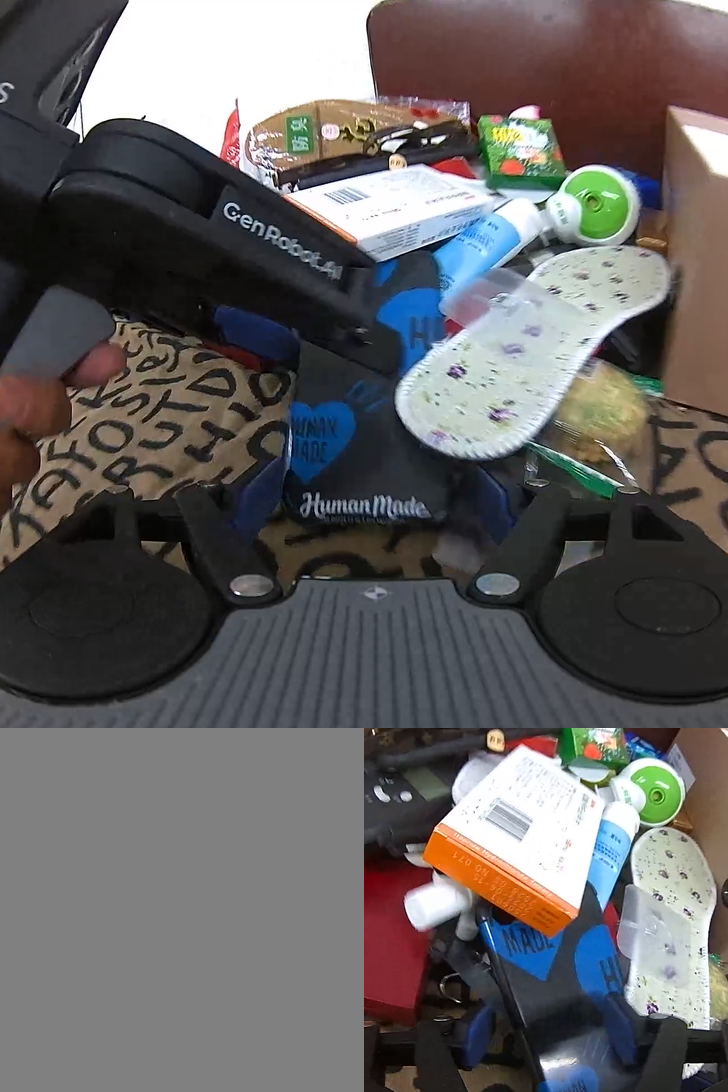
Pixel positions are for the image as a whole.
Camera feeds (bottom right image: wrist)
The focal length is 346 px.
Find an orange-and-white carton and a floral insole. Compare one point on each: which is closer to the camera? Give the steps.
Orange-and-white carton: at (527, 838), depth ≈ 15.2 cm
Floral insole: at (670, 884), depth ≈ 23.9 cm
Compare the depths: 15.2 < 23.9
Answer: orange-and-white carton
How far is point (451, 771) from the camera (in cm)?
18.4
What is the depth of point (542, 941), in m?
0.16
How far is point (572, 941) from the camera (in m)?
0.17
